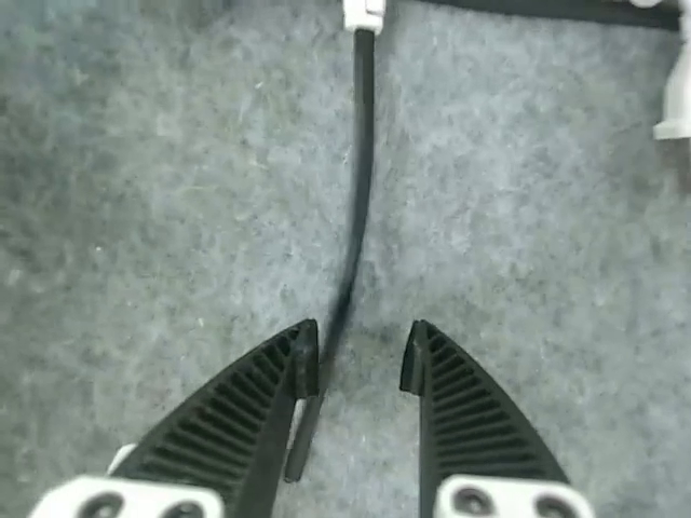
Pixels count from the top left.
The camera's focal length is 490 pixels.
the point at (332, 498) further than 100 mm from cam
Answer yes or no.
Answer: Yes
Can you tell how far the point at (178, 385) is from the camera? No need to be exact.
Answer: 138 mm
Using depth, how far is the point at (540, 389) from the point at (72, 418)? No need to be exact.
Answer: 135 mm
